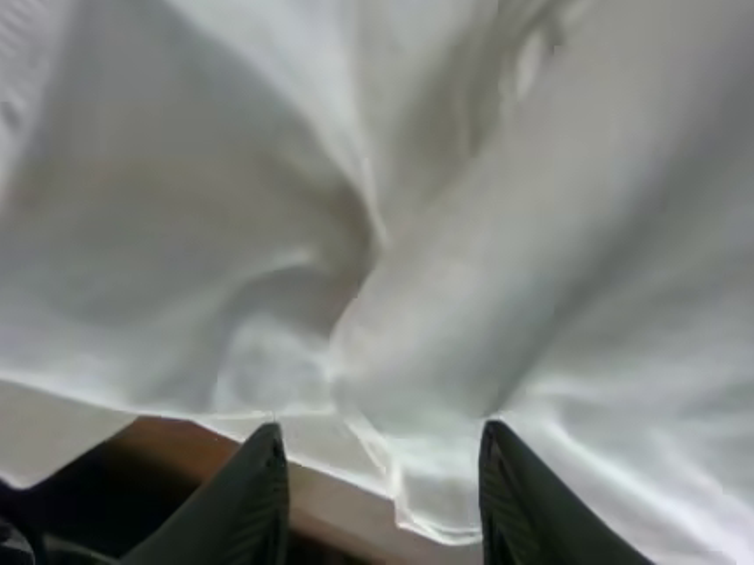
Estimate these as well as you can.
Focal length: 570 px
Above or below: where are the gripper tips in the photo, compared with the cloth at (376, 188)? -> below
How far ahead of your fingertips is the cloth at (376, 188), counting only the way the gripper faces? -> 2.1 cm
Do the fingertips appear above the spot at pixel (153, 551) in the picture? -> yes
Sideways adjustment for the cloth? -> left 0.1 cm
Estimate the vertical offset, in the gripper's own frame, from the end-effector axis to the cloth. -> up 3.9 cm
